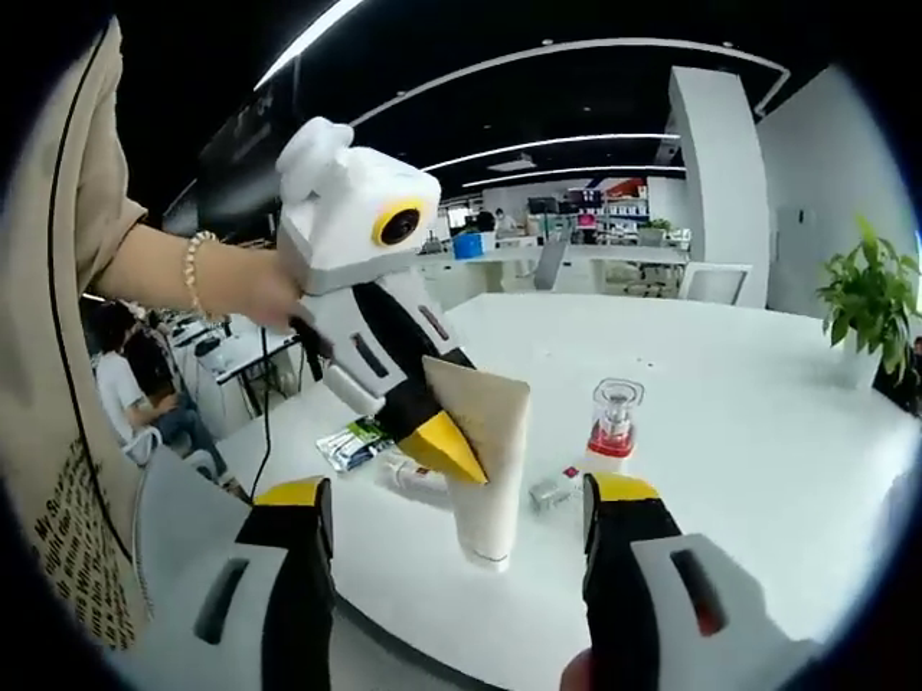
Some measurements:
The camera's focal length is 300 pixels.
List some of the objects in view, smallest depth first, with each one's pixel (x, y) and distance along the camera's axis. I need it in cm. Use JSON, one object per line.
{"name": "clear red plastic bottle", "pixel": [611, 438], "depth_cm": 20.1}
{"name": "white tube", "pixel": [401, 474], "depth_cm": 34.5}
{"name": "blue box", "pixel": [470, 245], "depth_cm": 284.2}

